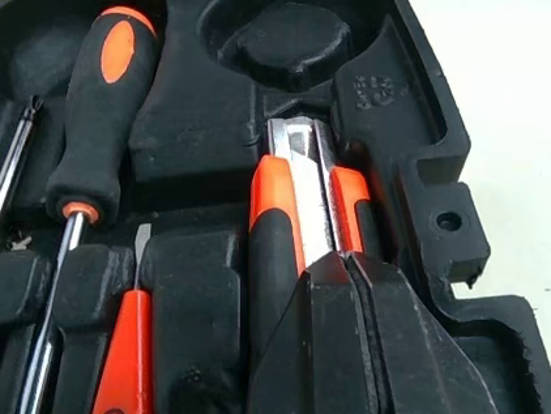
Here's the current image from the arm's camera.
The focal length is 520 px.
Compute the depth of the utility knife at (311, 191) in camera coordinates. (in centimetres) approximately 12.0 cm
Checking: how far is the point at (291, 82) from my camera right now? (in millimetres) approximately 148 mm
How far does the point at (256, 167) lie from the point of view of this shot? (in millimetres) approximately 122 mm
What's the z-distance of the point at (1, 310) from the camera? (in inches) approximately 4.3 in
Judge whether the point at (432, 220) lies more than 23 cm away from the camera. nope
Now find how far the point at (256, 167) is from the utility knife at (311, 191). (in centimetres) approximately 1.4 cm
